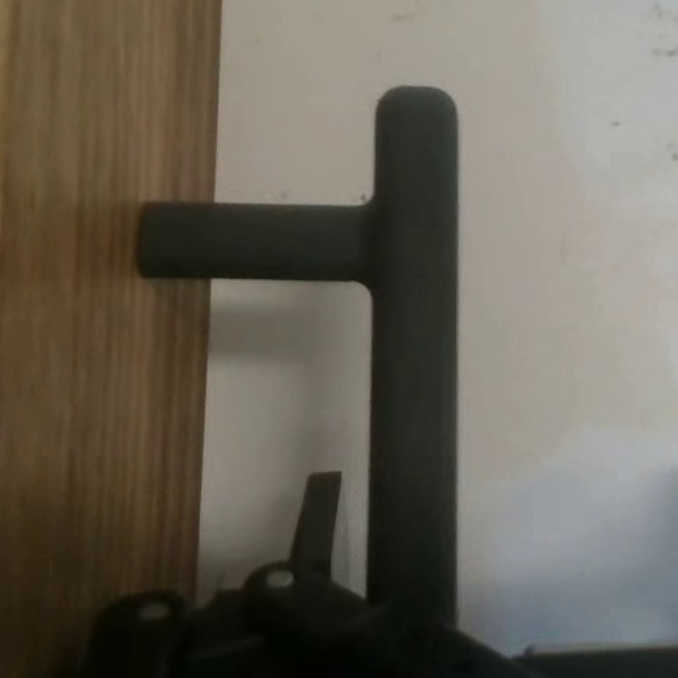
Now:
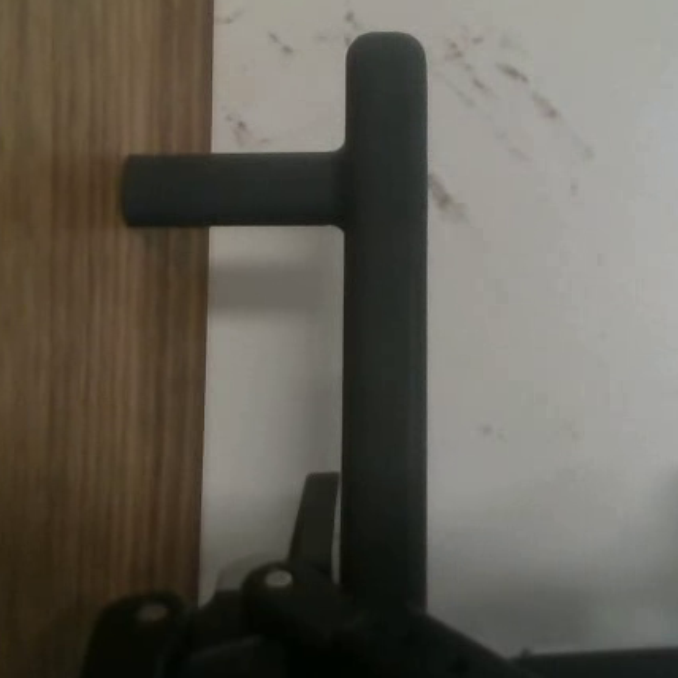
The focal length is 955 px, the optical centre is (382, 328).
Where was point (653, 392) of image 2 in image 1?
out of view
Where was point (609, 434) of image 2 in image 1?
out of view
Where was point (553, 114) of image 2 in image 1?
out of view
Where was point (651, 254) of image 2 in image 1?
out of view
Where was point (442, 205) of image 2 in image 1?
out of view
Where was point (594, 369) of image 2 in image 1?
out of view
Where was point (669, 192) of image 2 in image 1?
out of view
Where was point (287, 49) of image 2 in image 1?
out of view
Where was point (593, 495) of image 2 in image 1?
out of view
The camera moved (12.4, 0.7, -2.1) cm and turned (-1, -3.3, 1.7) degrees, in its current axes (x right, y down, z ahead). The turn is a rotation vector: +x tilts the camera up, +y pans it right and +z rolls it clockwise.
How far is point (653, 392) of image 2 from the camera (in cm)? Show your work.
Match in image 1: out of view, so can't triangulate
Estimated depth ≈ 22.8 cm
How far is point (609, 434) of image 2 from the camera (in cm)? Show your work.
Match in image 1: out of view, so can't triangulate
Estimated depth ≈ 22.8 cm
